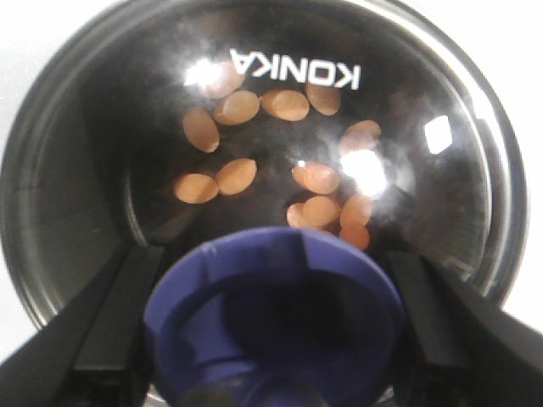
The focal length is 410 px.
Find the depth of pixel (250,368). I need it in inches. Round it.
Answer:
I'd estimate 4 inches.
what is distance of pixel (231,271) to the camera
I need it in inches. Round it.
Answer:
Approximately 3 inches.
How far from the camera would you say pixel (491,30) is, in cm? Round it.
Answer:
Approximately 23 centimetres.
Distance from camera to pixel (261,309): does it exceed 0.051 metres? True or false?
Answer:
true
